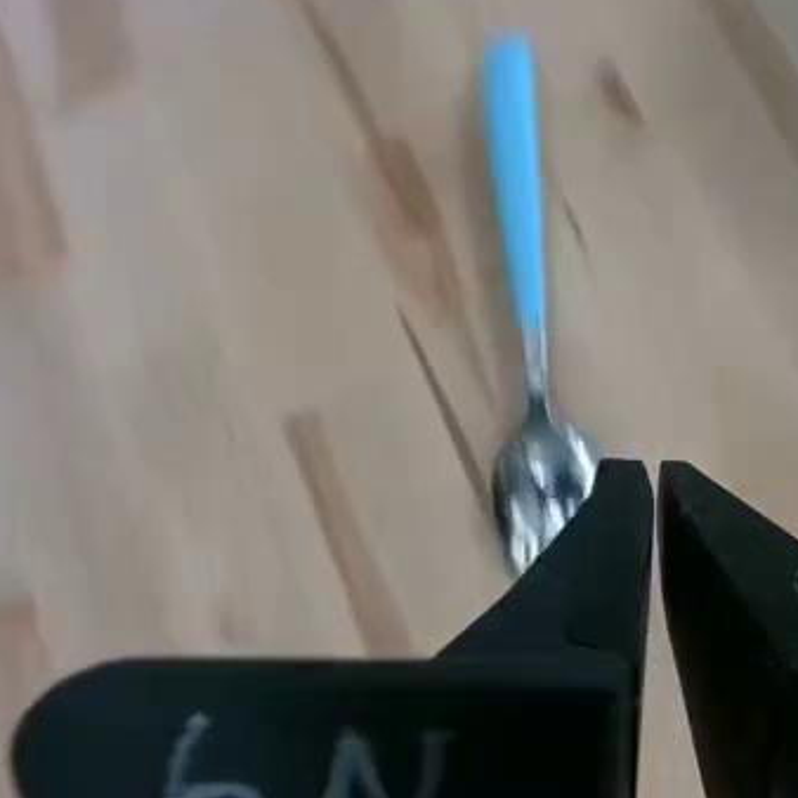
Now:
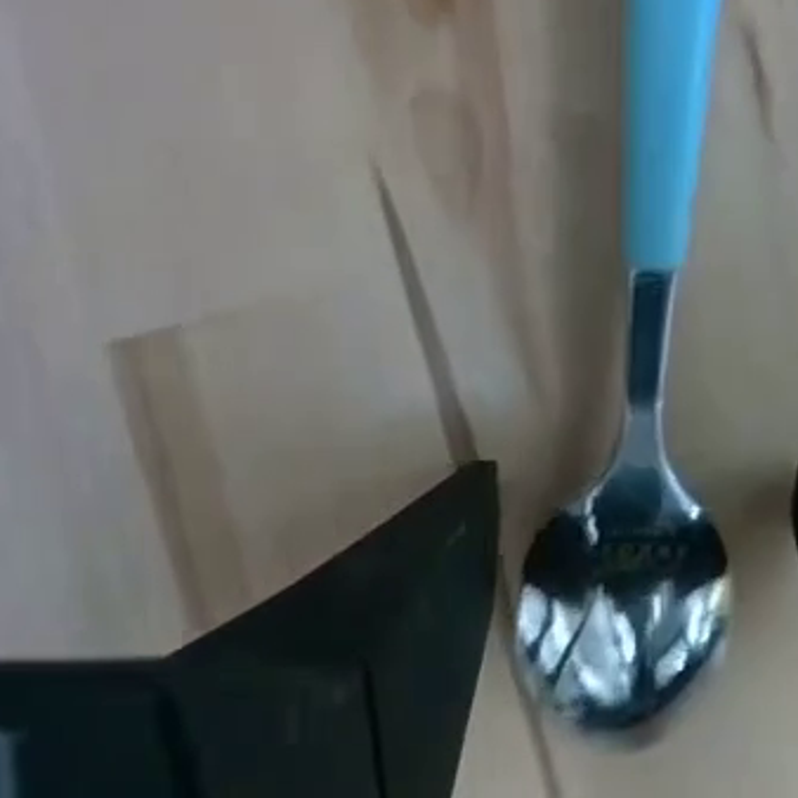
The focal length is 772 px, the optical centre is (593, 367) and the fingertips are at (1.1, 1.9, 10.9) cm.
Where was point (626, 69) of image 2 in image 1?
[506, 242]
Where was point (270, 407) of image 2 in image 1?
[363, 440]
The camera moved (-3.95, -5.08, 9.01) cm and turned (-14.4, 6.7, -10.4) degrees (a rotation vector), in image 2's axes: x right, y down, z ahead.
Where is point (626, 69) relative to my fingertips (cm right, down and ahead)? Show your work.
Same point in image 1: (506, 242)
Lens distortion: small
Without the rotation = (506, 242) rotated by (14.4, -6.7, 10.4) degrees = (448, 2)
Parallax in x = 448 − 626 = -178 px
Pixels from centre = 448 − 593 = -145 px
Depth = (focal length × move right − pixels from centre × move ahead) ÷ parallax = (772 × (-3.95) − (-145) × 9.01) ÷ (-178) = (-3049.4 − (-1306.45)) ÷ (-178) = -1742.95 ÷ (-178) = 9.8 cm
Right of the camera = (x − centre x) × depth ÷ focal length = (626 − 593) × 9.8 ÷ 772 = 0.4 cm
Down from the camera = (y − centre y) × depth ÷ focal length = (69 − 367) × 9.8 ÷ 772 = -3.8 cm
Offset = (right, down, depth) − fingertips = (0.4, -3.8, 9.8) − (1.1, 1.9, 10.9) = (-0.7, -5.7, -1.1) cm
Between the fingers? no
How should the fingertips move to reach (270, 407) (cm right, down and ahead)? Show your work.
Same point in image 1: (363, 440)
Lens distortion: small
Without the rotation = (363, 440) rotated by (14.4, -6.7, 10.4) degrees = (264, 190)
Parallax in y = 190 − 407 = -217 px
Pixels from centre = 190 − 367 = -177 px
Depth = (focal length × move down − pixels from centre × move ahead) ÷ parallax = (772 × (-5.08) − (-177) × 9.01) ÷ (-217) = (-3921.76 − (-1594.77)) ÷ (-217) = -2326.99 ÷ (-217) = 10.7 cm
Right of the camera = (x − centre x) × depth ÷ focal length = (270 − 593) × 10.7 ÷ 772 = -4.5 cm
Down from the camera = (y − centre y) × depth ÷ focal length = (407 − 367) × 10.7 ÷ 772 = 0.6 cm
Offset = (right, down, depth) − fingertips = (-4.5, 0.6, 10.7) − (1.1, 1.9, 10.9) = (-5.6, -1.3, -0.2) cm
Between the fingers? no
